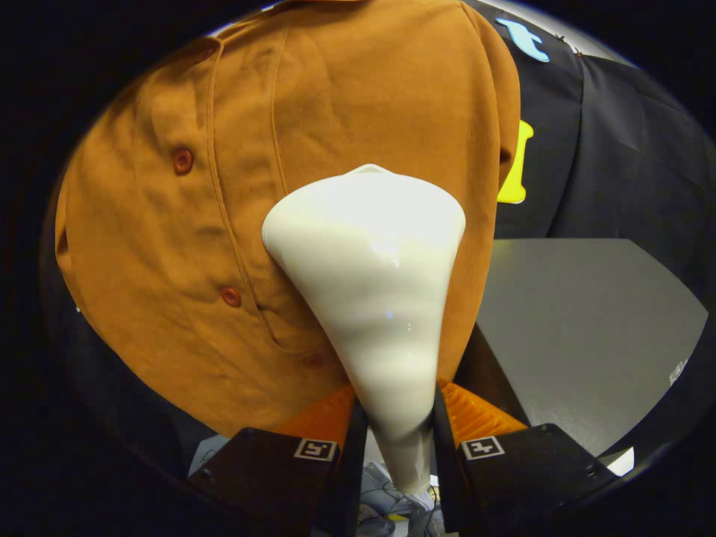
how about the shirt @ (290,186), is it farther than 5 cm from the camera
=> Yep.
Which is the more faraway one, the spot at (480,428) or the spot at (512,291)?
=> When the spot at (480,428) and the spot at (512,291) are compared by camera distance, the farther is the spot at (512,291).
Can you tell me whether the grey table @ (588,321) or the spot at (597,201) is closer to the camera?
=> Weighing the grey table @ (588,321) against the spot at (597,201) for camera distance, the nearer is the grey table @ (588,321).
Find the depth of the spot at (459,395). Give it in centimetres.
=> The image puts the spot at (459,395) at a depth of 10.3 cm.
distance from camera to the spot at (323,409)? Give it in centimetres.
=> The estimated depth of the spot at (323,409) from the camera is 10.1 cm.
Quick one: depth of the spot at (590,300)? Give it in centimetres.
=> The spot at (590,300) has a depth from the camera of 17.1 cm.
